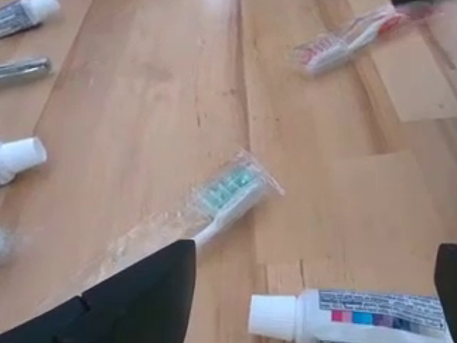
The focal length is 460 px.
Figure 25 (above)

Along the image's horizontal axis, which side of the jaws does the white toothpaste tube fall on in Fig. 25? right
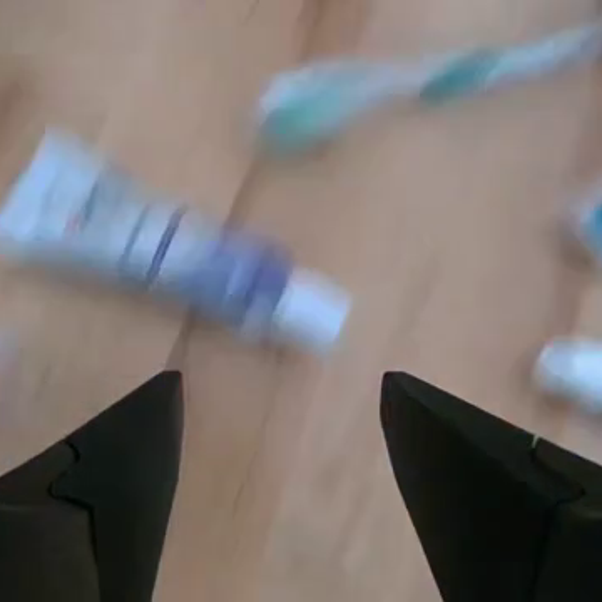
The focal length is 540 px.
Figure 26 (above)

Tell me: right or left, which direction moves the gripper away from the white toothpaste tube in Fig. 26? right
